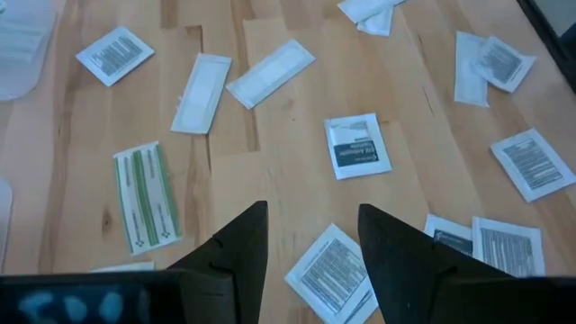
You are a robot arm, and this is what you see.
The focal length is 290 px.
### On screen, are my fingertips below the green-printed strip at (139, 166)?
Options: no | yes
yes

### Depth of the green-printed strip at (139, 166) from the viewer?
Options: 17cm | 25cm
25cm

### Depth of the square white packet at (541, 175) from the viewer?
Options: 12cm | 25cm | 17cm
25cm

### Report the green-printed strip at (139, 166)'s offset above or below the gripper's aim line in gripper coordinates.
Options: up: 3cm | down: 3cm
down: 3cm

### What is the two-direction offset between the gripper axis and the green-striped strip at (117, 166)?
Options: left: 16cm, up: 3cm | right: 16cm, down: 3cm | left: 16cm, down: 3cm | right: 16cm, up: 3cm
left: 16cm, down: 3cm

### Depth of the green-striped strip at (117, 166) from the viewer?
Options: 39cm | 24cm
24cm

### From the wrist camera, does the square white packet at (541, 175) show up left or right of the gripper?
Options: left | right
right

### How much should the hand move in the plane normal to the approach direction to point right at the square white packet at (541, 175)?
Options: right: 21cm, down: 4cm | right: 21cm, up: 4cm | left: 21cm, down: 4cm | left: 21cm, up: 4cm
right: 21cm, down: 4cm

